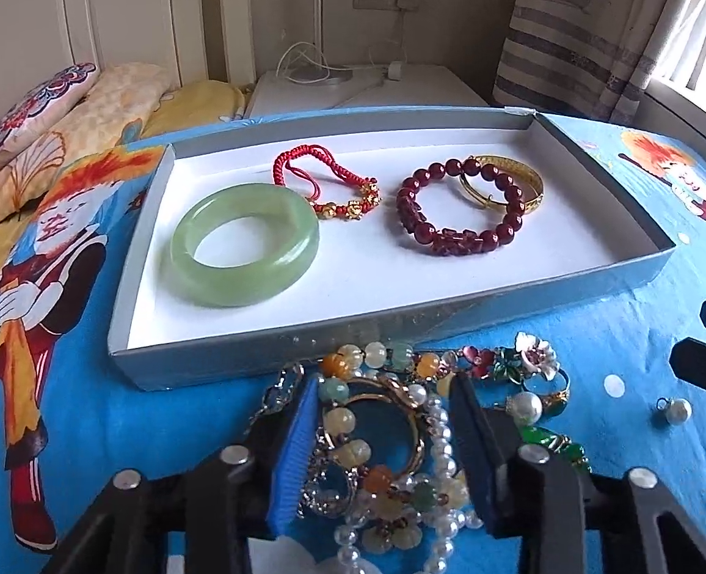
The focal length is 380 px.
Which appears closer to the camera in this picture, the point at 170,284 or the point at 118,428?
the point at 118,428

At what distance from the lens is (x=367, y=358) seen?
13.9 centimetres

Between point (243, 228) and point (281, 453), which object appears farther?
point (243, 228)

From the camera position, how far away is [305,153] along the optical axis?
0.22 m

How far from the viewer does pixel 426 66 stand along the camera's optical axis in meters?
0.87

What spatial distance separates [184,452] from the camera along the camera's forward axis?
0.418 feet

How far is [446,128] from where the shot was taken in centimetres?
26.4

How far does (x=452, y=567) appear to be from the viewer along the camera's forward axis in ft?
0.33

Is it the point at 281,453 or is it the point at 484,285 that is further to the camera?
the point at 484,285

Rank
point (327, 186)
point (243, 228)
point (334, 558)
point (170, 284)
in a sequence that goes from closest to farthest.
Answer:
point (334, 558) → point (170, 284) → point (243, 228) → point (327, 186)

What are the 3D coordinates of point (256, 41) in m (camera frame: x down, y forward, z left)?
(-0.628, 0.804, 0.262)

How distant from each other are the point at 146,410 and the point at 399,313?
11.4cm

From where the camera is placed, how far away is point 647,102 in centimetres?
45.0

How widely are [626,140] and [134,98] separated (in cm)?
89.2

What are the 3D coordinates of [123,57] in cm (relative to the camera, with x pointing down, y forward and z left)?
(-59.6, 71.7, 61.7)

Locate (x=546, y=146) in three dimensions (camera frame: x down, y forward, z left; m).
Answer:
(-0.114, 0.258, -0.153)

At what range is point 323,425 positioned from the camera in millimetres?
113

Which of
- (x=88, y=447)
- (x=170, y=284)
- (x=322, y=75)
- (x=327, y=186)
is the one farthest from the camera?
(x=322, y=75)

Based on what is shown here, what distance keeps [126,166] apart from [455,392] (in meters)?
0.31

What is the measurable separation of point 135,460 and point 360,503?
0.09 metres

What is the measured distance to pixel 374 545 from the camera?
103 millimetres

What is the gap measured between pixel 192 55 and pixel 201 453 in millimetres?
986

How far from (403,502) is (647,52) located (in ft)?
2.25
